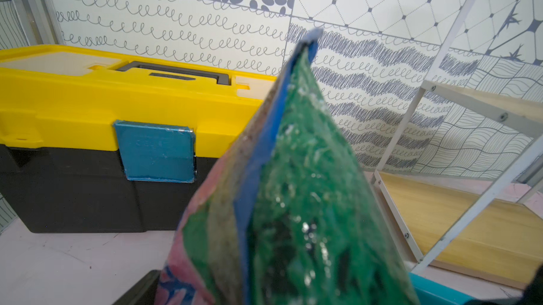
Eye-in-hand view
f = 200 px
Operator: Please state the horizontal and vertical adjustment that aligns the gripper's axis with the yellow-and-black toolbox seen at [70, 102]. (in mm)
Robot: left 155 mm and up 59 mm
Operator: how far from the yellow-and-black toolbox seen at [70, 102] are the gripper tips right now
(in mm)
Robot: roughly 197 mm
